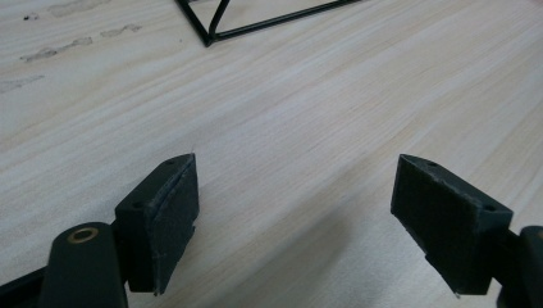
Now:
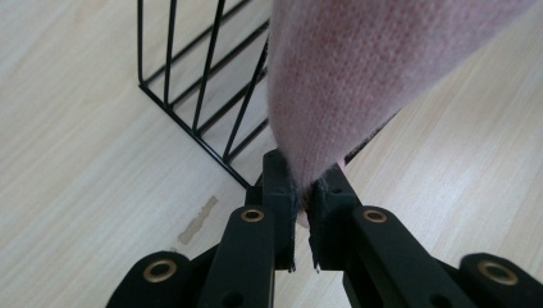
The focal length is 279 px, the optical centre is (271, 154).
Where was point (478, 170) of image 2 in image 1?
[464, 85]
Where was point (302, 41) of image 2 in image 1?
moved
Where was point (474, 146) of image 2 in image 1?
[463, 64]
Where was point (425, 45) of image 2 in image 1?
out of view
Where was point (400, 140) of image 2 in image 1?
[379, 28]
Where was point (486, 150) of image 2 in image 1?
[475, 72]
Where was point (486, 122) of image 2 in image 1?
[479, 49]
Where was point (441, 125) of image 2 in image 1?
[429, 33]
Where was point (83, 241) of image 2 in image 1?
out of view
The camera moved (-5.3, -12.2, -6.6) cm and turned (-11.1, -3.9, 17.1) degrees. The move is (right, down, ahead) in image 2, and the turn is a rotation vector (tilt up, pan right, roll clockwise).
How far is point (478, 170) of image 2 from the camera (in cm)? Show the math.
In image 1: (464, 85)
Lens distortion: small
Corrected for the turn = (464, 85) rotated by (11.1, 3.9, -17.1) degrees = (471, -48)
Disparity in y = -48 − 170 = -218 px
Pixels from centre = -48 − 154 = -202 px
Depth = (focal length × move down − pixels from centre × move ahead) / disparity = (279 × (-12.2) − (-202) × (-6.6)) / (-218) = (-3403.8 − 1333.2) / (-218) = -4737 / (-218) = 21.7 cm
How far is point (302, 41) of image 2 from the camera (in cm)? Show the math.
In image 1: it moved, so can't triangulate
Depth ≈ 6.7 cm
